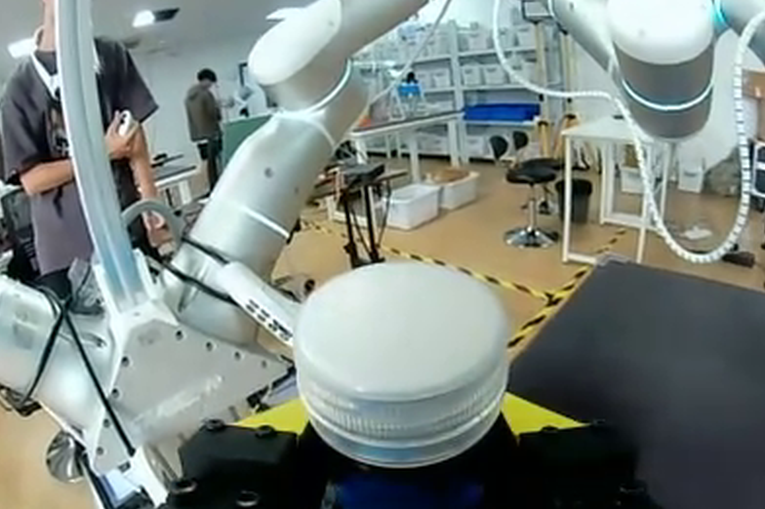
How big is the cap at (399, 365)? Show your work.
Actual size ≈ 3.9 cm
Endpoints: (297, 365), (506, 365)
Size in pixels = 506 - 297 = 209 px
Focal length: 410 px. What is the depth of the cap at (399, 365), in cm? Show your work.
Depth = focal length · actual size / size in pixels = 410 · 3.9 / 209 = 7.7 cm
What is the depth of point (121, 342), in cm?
32.5
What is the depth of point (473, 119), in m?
4.24
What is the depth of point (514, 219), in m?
2.88
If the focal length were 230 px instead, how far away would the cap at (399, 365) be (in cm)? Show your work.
Depth = focal length · actual size / size in pixels = 230 · 3.9 / 209 = 4.3 cm
